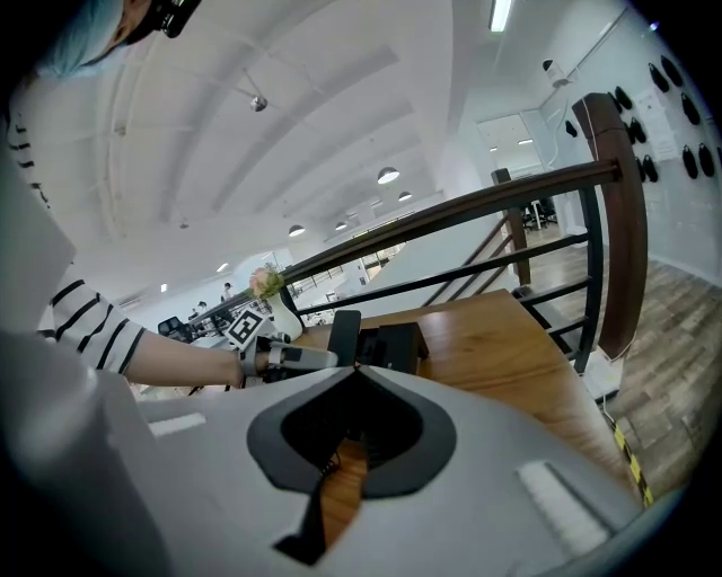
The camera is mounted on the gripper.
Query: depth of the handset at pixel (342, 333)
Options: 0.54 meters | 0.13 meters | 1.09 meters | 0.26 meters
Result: 0.26 meters
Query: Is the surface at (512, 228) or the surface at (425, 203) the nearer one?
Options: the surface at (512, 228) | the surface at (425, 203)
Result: the surface at (512, 228)
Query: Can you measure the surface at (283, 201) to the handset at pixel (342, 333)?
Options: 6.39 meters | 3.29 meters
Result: 6.39 meters
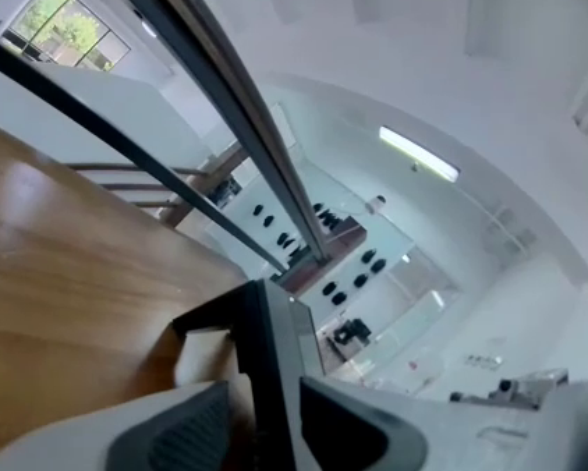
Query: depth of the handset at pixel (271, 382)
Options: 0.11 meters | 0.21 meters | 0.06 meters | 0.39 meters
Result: 0.11 meters
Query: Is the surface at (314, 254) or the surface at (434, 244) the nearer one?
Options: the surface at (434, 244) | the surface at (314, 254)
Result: the surface at (314, 254)
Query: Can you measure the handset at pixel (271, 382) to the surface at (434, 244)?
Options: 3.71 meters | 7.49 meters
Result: 3.71 meters
